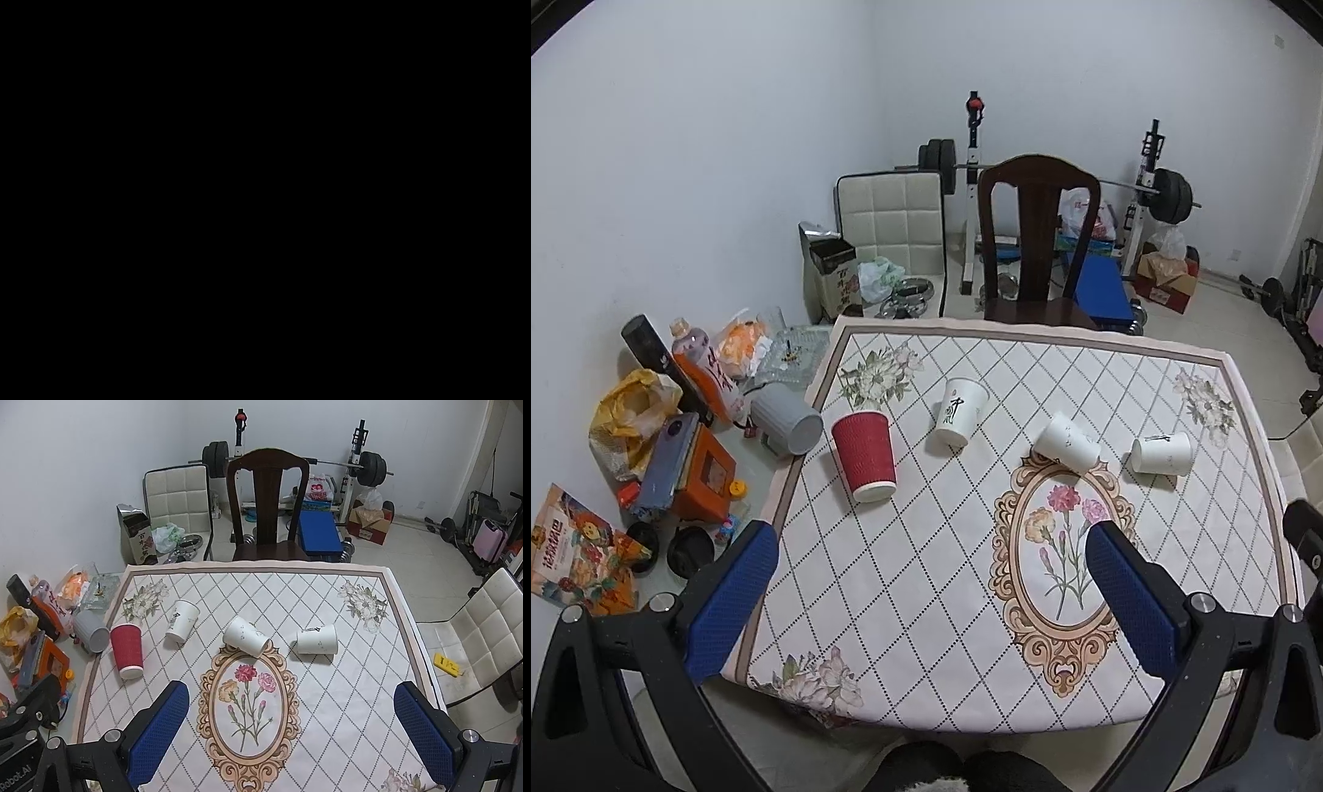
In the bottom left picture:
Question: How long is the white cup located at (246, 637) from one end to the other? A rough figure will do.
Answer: roughly 10 cm

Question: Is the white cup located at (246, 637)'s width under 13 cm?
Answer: yes

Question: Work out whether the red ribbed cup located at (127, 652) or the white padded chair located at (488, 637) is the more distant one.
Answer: the white padded chair

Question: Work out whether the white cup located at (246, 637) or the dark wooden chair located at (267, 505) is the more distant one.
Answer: the dark wooden chair

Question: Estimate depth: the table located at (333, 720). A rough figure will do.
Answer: roughly 48 cm

